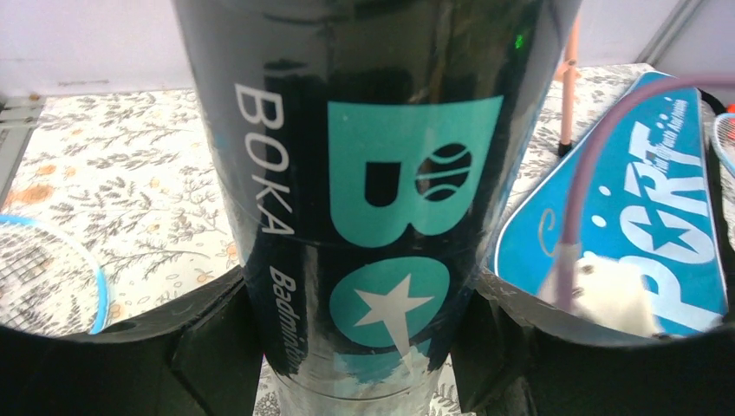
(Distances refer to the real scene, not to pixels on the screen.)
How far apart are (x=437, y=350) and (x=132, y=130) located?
1.758 feet

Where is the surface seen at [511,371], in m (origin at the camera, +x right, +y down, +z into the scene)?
(0.033, 0.037, 0.086)

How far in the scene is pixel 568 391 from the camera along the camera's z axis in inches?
2.45

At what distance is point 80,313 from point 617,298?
42.1 cm

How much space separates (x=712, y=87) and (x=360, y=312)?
0.956 m

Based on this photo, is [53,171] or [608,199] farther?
[608,199]

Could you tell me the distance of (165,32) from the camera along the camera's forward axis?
20.32 inches

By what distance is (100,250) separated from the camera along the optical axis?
37.8cm

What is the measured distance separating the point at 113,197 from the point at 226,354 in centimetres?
41.7

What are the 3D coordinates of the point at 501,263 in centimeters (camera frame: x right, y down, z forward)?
(14.4, 5.5, 40.5)

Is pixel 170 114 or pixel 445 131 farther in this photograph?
pixel 170 114

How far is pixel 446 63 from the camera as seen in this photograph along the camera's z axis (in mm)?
50

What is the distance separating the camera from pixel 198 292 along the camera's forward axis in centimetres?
9.9

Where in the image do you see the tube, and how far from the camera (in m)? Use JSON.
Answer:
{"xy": [364, 173], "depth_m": 0.058}

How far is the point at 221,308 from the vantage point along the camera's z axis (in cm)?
9.3

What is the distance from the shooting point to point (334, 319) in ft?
0.268

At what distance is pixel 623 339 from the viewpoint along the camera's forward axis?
66mm

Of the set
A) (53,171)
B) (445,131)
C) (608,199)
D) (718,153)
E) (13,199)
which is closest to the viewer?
(445,131)
